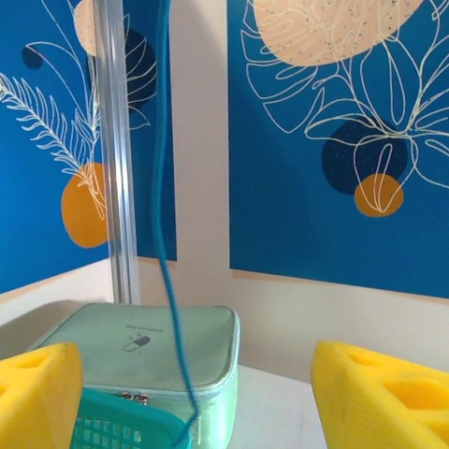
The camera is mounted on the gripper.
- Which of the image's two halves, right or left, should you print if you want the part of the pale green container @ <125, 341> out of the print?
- right
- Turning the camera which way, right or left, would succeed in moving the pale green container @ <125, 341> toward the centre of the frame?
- left
